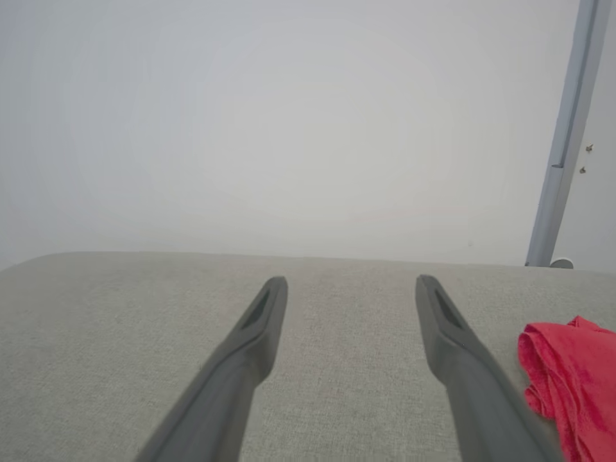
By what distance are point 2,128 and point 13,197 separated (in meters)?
0.164

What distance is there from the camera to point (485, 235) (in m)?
0.587

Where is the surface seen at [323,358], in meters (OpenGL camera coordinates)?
(0.015, -0.119, -0.294)

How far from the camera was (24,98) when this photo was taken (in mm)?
694

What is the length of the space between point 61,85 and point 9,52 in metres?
0.118

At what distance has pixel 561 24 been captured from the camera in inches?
16.42

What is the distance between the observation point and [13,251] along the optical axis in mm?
877

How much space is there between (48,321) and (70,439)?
0.693 ft

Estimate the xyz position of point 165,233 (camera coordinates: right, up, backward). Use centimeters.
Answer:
(-32.6, -0.5, -76.5)

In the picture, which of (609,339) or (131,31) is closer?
(609,339)

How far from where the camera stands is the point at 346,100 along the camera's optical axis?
0.545 meters

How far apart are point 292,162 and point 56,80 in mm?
498

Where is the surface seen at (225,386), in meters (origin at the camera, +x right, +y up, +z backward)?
(-0.018, -0.035, -0.072)

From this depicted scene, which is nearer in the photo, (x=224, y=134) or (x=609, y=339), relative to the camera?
(x=609, y=339)

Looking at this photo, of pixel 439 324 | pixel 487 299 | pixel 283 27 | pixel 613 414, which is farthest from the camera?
pixel 283 27

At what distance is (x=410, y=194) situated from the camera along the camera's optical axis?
590 mm

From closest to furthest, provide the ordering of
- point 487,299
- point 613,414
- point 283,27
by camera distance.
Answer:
point 613,414 < point 487,299 < point 283,27

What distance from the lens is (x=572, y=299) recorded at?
328 millimetres

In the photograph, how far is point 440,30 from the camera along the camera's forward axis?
46.4 centimetres

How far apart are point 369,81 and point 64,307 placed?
1.831ft

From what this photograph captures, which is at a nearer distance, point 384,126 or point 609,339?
point 609,339

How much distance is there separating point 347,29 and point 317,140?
0.612ft

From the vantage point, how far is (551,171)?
52.9cm
